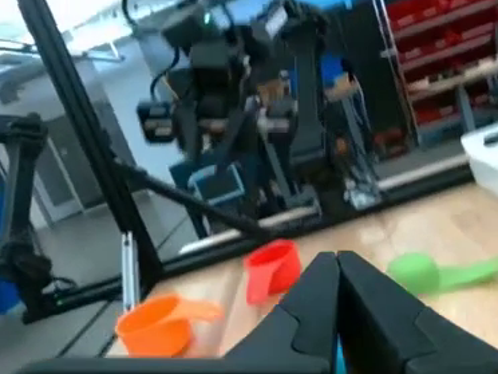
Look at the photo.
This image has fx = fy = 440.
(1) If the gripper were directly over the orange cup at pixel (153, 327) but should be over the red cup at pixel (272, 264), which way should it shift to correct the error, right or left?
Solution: right
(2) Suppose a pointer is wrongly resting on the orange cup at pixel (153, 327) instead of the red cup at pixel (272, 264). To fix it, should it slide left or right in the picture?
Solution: right
